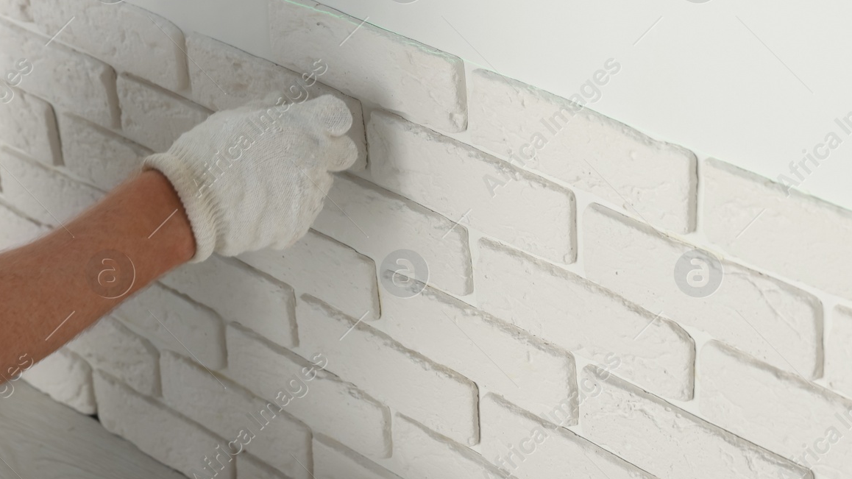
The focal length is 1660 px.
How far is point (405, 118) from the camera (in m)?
1.10
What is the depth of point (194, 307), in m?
1.31
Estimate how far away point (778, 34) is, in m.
0.92
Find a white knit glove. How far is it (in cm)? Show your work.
Position in the image: (259, 172)
Endpoints: (186, 210), (351, 123)
Size in the image = √((351 - 186)² + (210 - 123)²) = 187 px
True size ≈ 12.1 cm
Depth = focal length × true size / size in the image = 1660 × 12.1 / 187 = 107.4 cm
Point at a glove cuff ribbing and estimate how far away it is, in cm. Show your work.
Position in the image: (190, 201)
Endpoints: (165, 154), (213, 250)
Size in the image = √((213 - 165)² + (250 - 154)²) = 107 px
True size ≈ 6.9 cm
Depth = focal length × true size / size in the image = 1660 × 6.9 / 107 = 107.0 cm
